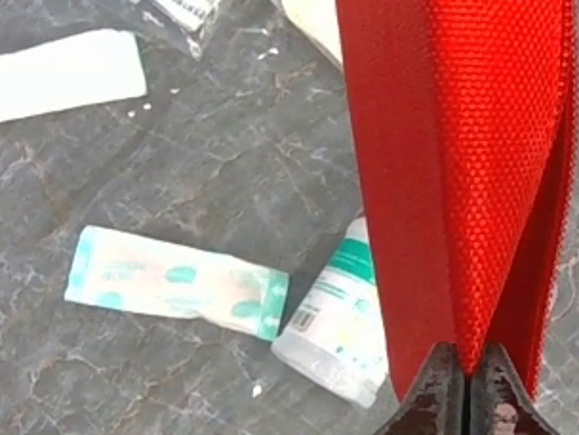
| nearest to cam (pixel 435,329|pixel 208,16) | pixel 435,329 |
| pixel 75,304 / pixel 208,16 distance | 138 millimetres |
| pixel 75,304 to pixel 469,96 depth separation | 245 millimetres |
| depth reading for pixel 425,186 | 128 millimetres |
